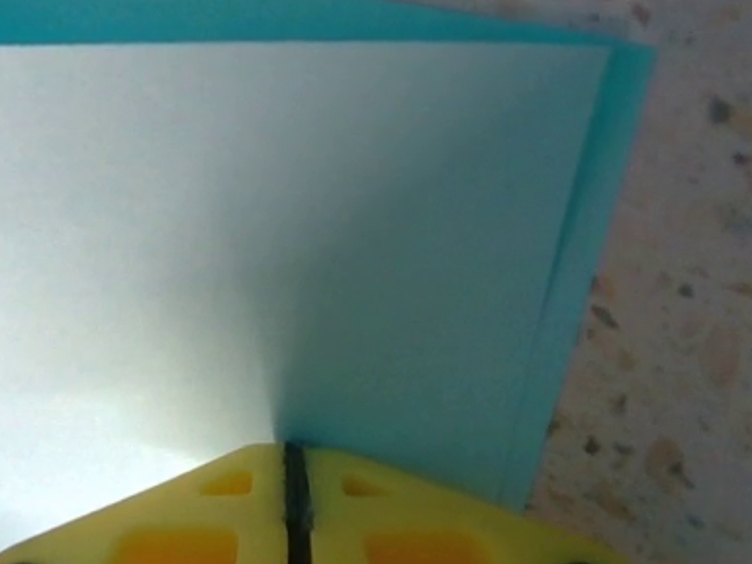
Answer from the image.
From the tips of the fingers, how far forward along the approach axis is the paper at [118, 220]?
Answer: Close to 5 mm.
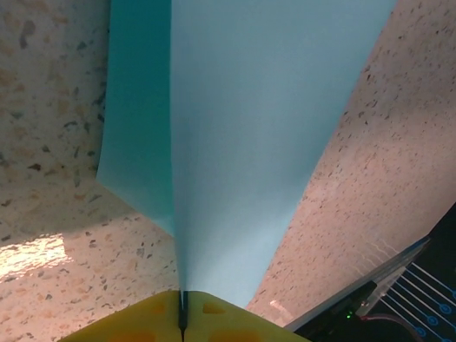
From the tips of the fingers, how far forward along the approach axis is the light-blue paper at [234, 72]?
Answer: Close to 32 mm.
